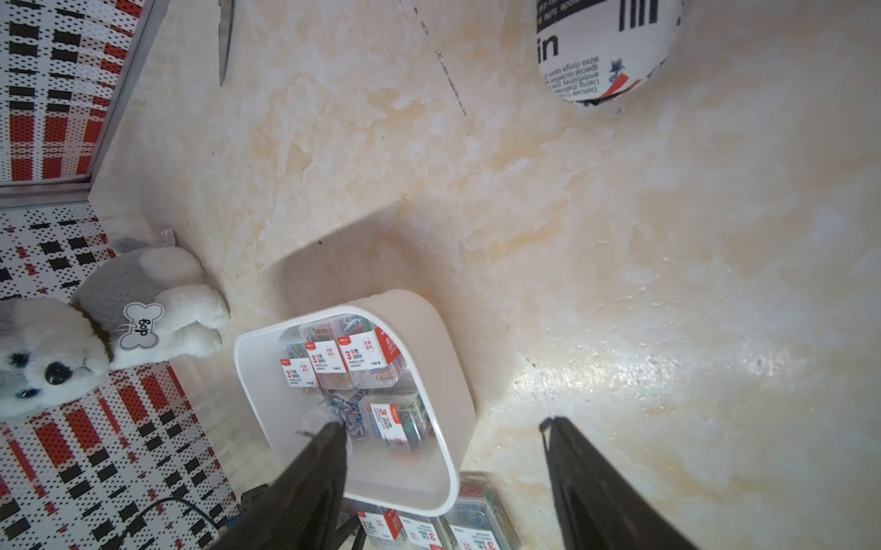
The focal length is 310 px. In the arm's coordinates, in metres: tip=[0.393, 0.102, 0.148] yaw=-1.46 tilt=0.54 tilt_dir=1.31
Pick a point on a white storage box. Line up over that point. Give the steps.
White storage box: at (411, 484)
Going straight down, the gripper lands at: (544, 299)
Offset right in the image ~ -0.087 m
Offset up in the image ~ -0.159 m
Image right, in the arm's axes = (cos(yaw), sin(yaw)) = (cos(-1.46), sin(-1.46)) = (0.111, -0.994)
Image up, in the arm's axes = (-sin(yaw), cos(yaw)) = (0.994, 0.111)
Move = offset right * image right + offset up * image up = -0.087 * (0.111, -0.994) + (-0.159) * (0.994, 0.111) = (-0.168, 0.069) m
Goal = tip + move = (0.393, 0.102) + (-0.168, 0.069) = (0.225, 0.171) m
Length of the move = sqrt((-0.168)**2 + 0.069**2) = 0.182 m
Lined up already (within 0.02 m)? 0.182 >= 0.02, so no
